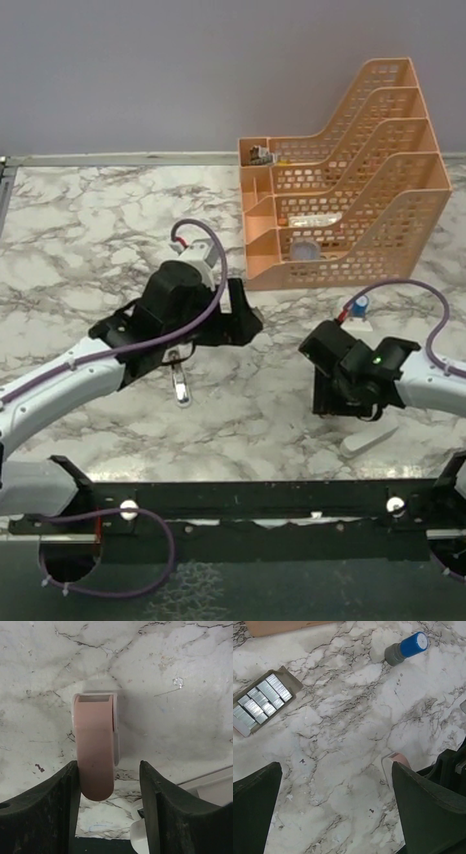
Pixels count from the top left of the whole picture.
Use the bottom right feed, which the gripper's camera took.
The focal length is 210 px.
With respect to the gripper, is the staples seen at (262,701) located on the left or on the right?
left
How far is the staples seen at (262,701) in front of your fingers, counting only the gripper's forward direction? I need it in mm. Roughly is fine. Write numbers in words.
one hundred four millimetres
